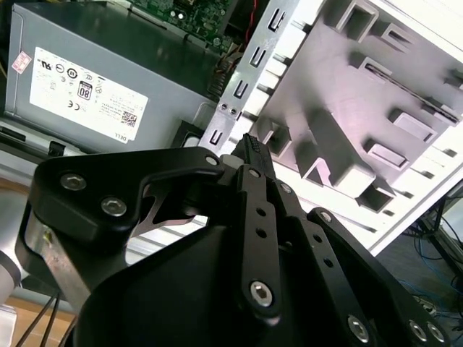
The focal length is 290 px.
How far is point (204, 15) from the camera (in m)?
0.296
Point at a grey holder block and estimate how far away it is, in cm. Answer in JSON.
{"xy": [401, 118], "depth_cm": 34.4}
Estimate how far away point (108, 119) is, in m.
0.209
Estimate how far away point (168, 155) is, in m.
0.108
